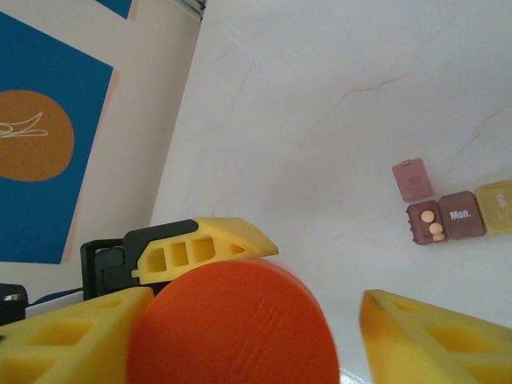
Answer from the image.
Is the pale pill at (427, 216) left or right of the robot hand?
right
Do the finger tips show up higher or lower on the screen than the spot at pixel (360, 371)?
higher
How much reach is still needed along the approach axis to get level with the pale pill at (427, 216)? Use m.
0.180 meters
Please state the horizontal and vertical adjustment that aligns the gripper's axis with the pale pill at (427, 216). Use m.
0.157 meters right / 0.077 meters down
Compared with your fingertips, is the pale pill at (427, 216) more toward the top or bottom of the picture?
top
